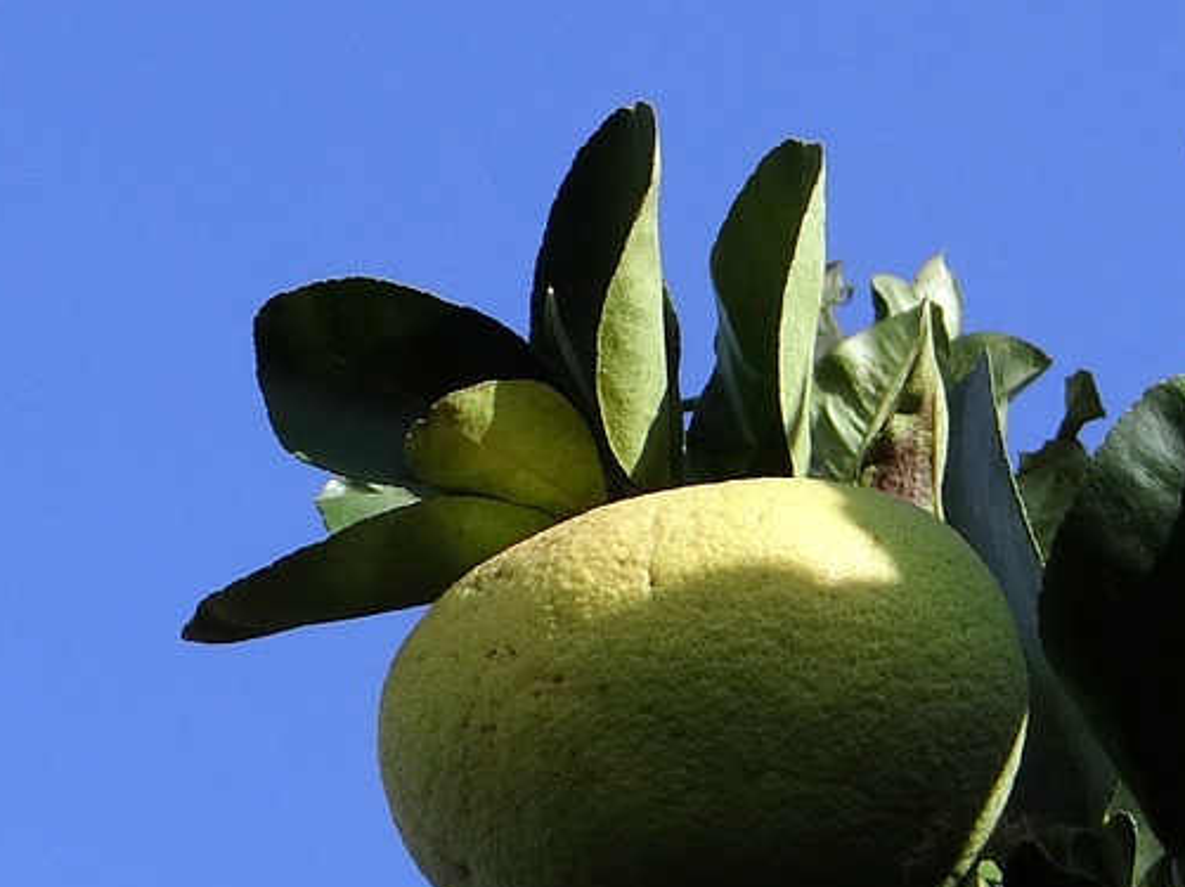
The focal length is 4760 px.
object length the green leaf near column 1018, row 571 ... 102 millimeters
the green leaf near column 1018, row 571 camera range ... 1033 millimeters
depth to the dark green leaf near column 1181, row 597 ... 979 millimeters
